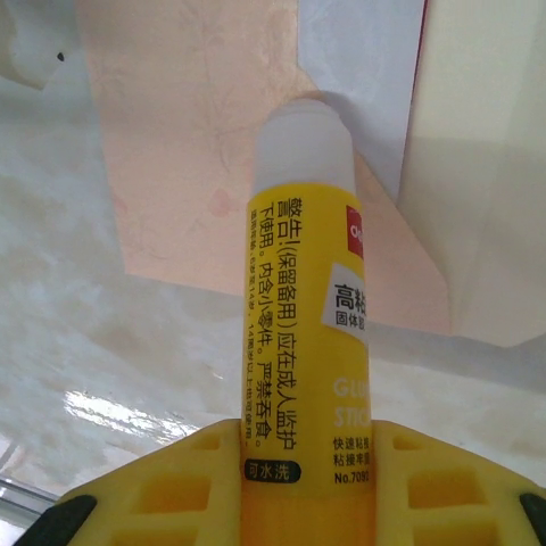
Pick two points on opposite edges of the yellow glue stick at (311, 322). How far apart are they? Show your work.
Actual span ≈ 2.2 cm
Opposite edges: (244, 324), (365, 322)
Span in the image = √((365 - 244)² + (324 - 322)²) = 121 px
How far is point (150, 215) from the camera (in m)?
0.15
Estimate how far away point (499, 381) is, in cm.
13.9
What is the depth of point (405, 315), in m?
0.14
